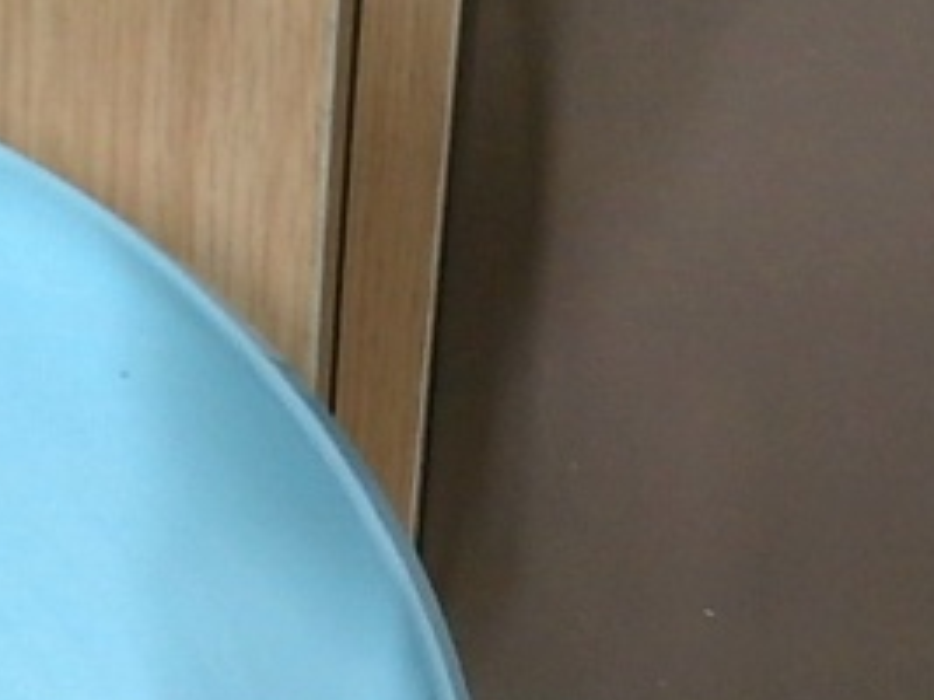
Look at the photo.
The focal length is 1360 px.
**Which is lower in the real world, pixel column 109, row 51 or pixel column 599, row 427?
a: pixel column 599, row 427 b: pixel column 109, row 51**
a: pixel column 599, row 427

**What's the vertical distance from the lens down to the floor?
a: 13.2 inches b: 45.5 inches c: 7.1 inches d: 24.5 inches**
a: 13.2 inches

